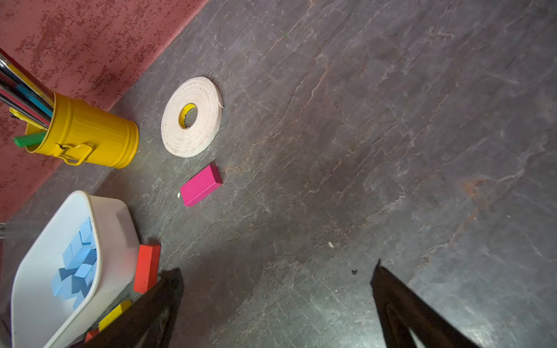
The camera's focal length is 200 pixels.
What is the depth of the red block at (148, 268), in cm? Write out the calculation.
Actual size ~ 3.1 cm
Edge pixels: (136, 267), (157, 270)
Size in the image = sqrt((157 - 136)**2 + (270 - 267)**2) = 21 px
Depth = focal length * actual size / size in the image = 200 * 3.1 / 21 = 29.5 cm
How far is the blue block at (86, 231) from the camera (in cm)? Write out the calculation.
Actual size ~ 3.6 cm
Edge pixels: (84, 221), (88, 242)
Size in the image = sqrt((88 - 84)**2 + (242 - 221)**2) = 21 px
Depth = focal length * actual size / size in the image = 200 * 3.6 / 21 = 34.3 cm
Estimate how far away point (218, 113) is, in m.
0.287
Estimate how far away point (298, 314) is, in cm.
20.1
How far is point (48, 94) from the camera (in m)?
0.271
